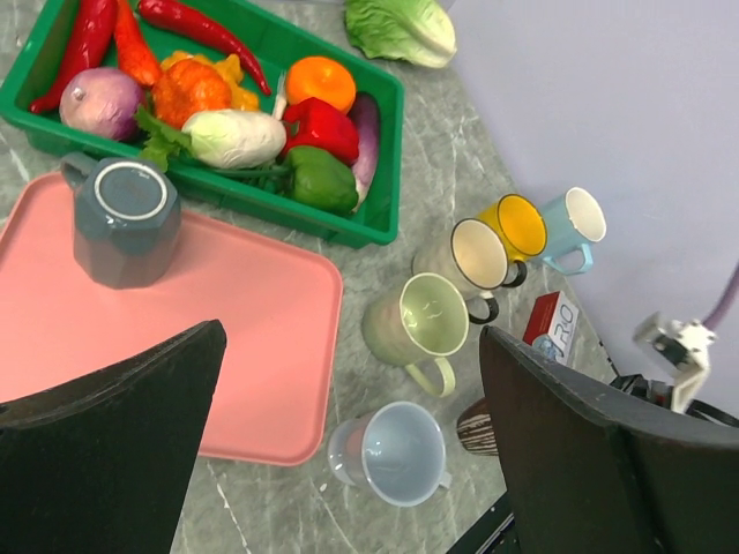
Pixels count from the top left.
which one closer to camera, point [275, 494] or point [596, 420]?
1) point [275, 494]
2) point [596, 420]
2)
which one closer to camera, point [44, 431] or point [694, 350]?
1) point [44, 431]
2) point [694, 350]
1)
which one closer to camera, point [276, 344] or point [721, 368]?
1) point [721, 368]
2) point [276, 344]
2)
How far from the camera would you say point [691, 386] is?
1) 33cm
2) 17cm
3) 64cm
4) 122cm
1)
